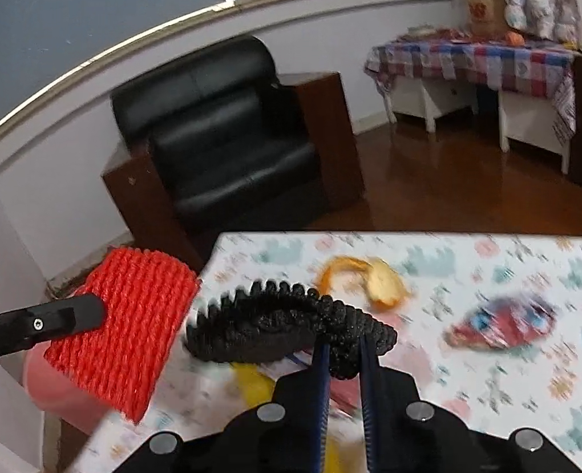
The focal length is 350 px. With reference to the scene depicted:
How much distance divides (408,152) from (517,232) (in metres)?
0.854

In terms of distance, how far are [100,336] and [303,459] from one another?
0.141 meters

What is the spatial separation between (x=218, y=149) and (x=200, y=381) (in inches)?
50.66

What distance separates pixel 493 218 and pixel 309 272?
39.04 inches

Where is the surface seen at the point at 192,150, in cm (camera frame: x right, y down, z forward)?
(-44.8, -38.3, 149.6)

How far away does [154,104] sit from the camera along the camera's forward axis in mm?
1448

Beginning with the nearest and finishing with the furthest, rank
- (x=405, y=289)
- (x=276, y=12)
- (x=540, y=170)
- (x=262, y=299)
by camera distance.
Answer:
(x=262, y=299) < (x=405, y=289) < (x=540, y=170) < (x=276, y=12)

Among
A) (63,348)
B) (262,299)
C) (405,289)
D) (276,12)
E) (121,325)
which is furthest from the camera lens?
(276,12)

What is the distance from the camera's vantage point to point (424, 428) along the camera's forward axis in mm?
67

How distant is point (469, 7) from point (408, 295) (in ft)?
6.073

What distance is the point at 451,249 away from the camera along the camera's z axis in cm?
34.1

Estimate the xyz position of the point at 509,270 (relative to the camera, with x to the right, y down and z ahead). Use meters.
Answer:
(0.213, 0.032, 0.295)

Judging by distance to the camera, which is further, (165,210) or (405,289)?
(165,210)

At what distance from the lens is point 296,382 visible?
0.091 m

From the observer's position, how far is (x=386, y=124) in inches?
84.67

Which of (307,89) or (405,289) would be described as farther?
(307,89)

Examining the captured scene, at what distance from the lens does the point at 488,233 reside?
1052 millimetres

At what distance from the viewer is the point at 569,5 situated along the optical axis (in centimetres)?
100.3

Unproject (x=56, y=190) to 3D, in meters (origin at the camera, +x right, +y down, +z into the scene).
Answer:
(-1.278, -0.262, 1.575)

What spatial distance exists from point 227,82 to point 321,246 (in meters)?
1.371

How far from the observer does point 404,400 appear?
0.082m

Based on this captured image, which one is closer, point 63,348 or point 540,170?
point 63,348

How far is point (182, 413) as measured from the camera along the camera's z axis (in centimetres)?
29.3
